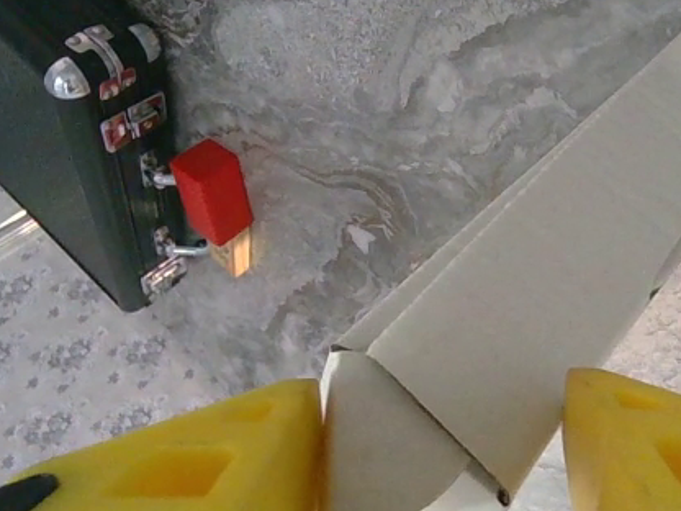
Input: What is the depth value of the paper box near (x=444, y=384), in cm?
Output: 9.4 cm
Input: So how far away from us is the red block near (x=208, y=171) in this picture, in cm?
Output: 38.1 cm
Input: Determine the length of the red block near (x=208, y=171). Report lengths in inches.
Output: 2.6 in
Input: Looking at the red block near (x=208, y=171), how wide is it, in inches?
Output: 1.5 in
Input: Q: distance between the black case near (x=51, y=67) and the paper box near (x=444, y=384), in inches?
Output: 12.4 in
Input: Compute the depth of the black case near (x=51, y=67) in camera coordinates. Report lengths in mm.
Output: 324 mm
